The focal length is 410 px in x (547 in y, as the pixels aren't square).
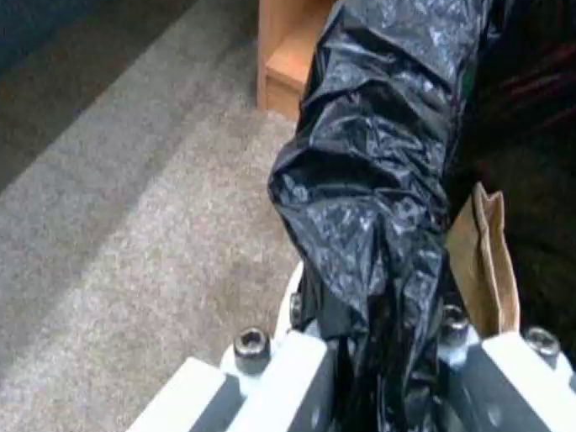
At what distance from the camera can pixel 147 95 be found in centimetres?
69.0

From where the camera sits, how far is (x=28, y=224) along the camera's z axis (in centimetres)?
54.3

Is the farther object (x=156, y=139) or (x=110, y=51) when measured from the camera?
(x=110, y=51)

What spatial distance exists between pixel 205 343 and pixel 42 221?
25.1 centimetres

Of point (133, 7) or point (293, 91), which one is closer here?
point (293, 91)

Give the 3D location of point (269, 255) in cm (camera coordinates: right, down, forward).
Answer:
(-2.3, 3.8, 54.1)

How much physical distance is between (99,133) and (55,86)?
0.389 feet

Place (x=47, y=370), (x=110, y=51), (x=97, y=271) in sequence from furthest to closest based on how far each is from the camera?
1. (x=110, y=51)
2. (x=97, y=271)
3. (x=47, y=370)

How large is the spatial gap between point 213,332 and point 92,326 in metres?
0.132

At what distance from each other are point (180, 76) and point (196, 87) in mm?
37

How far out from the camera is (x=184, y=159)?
0.621 meters

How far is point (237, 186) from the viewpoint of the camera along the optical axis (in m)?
0.599

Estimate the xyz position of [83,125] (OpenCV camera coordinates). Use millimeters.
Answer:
(-302, -101, 642)

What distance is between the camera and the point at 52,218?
0.550 metres

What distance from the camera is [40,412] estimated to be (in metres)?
0.425

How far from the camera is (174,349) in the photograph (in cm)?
46.8

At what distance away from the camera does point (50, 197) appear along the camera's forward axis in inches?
22.34

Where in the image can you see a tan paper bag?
(484, 261)
